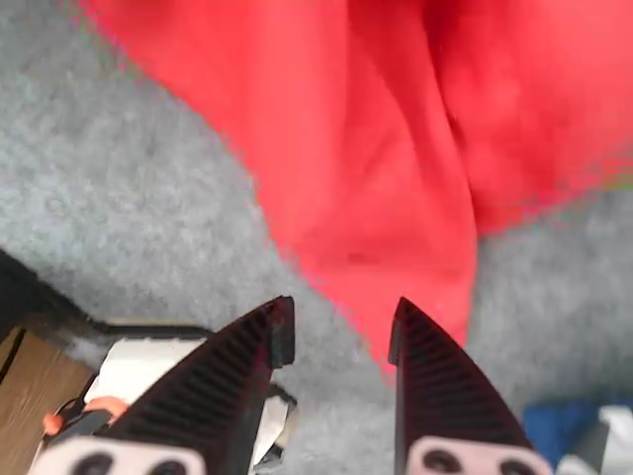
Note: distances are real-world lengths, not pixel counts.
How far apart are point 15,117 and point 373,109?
0.427 feet

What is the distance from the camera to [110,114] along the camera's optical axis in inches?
6.18

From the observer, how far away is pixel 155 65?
0.471 feet

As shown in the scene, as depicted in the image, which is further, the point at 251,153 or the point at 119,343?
the point at 119,343

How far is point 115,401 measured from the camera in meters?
0.236

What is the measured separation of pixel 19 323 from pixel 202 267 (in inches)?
3.77

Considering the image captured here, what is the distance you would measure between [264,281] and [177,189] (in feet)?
0.177

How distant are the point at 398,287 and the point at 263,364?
0.300 feet

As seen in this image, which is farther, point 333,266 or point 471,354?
point 471,354

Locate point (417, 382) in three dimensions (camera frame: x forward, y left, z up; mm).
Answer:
(95, -19, -31)

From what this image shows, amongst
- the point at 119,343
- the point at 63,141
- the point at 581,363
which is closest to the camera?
the point at 63,141

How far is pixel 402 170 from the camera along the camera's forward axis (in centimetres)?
15.6

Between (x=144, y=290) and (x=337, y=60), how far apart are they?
14.0 centimetres

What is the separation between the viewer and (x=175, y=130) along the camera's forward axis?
0.157m

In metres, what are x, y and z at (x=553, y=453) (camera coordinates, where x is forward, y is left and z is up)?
(0.196, -0.099, -0.094)

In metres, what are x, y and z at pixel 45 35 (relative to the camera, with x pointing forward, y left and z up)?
(0.143, 0.090, 0.065)

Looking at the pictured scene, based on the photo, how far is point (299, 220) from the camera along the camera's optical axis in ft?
0.569

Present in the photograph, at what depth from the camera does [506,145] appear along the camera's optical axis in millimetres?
144

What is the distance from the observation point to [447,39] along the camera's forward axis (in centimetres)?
12.8

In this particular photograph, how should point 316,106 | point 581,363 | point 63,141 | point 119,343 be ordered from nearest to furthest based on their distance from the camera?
1. point 316,106
2. point 63,141
3. point 581,363
4. point 119,343

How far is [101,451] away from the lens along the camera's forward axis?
0.072m

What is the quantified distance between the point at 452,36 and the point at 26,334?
0.253m

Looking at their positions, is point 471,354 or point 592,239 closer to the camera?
point 592,239
